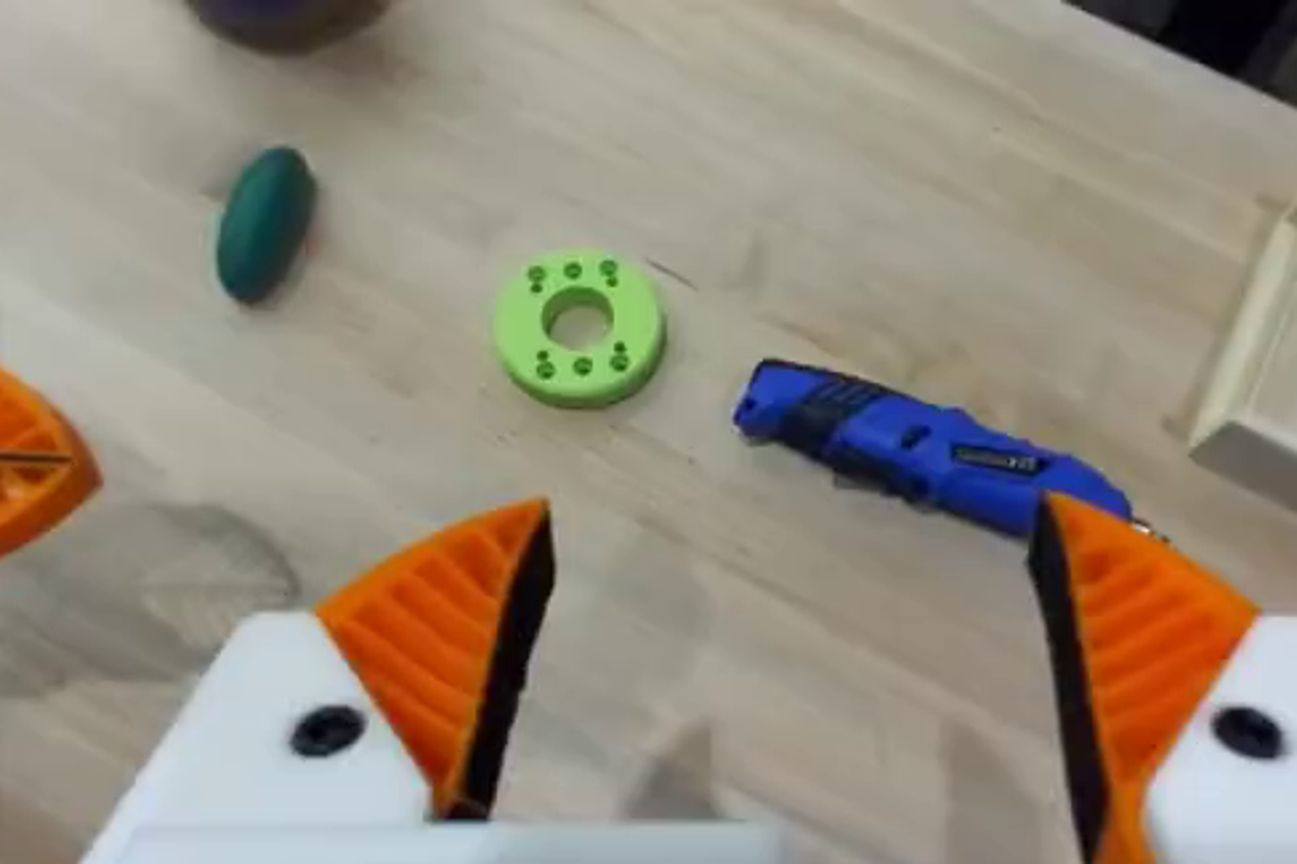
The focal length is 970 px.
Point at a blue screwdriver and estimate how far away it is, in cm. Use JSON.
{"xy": [936, 455], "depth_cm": 47.9}
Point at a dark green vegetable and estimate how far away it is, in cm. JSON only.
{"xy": [261, 219], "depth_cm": 51.1}
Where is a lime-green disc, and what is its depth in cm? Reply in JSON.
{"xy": [580, 328], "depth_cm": 53.0}
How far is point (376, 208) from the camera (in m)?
0.551
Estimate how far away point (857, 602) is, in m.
0.492
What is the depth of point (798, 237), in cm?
56.7
